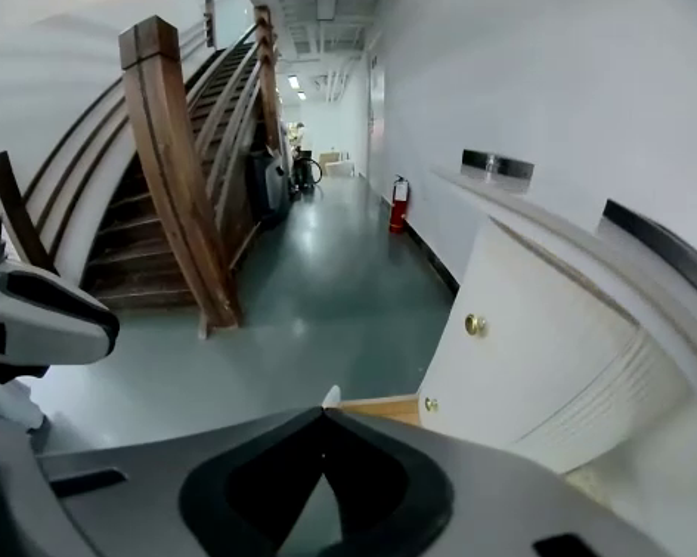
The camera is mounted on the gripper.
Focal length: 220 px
Pick the nearer of the wooden staircase at pixel column 177, row 151 and the spot at column 266, row 347. Answer: the wooden staircase at pixel column 177, row 151
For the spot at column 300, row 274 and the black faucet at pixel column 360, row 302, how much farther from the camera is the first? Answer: can't see any black faucet
dist the spot at column 431, row 145 to the spot at column 418, row 160? Answer: 9.6 in
